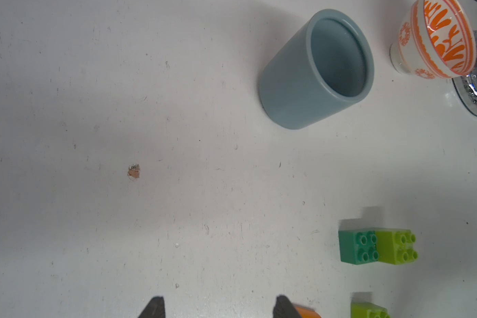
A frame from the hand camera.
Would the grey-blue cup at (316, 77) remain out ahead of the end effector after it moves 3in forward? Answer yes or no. Yes
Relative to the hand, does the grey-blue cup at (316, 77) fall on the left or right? Right
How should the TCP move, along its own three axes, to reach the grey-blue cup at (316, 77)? 3.3in right; 2.7in up; 5.1in forward
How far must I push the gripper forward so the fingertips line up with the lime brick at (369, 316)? 3.5in
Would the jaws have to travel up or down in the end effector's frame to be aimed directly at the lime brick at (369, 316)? Down
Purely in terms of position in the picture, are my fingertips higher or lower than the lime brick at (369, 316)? Higher
